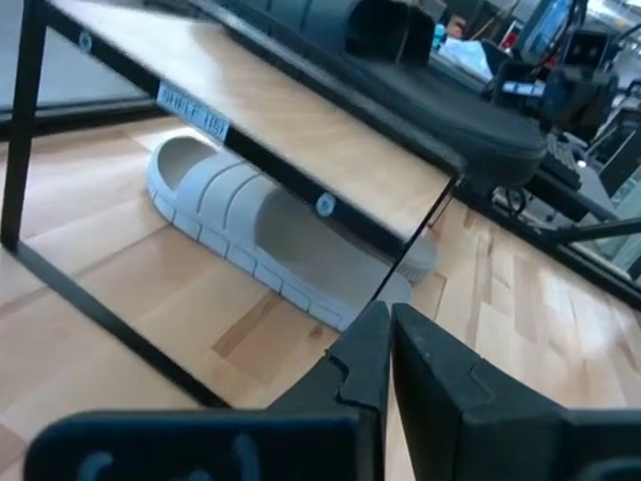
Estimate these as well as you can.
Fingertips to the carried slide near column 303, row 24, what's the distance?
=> Measured at the fingertips, my distance to the carried slide near column 303, row 24 is 0.266 m.
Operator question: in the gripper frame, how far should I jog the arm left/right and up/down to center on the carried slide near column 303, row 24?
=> The sideways and vertical offset from the gripper's axis to the carried slide near column 303, row 24 is 0.044 m to the left and 0.098 m up.
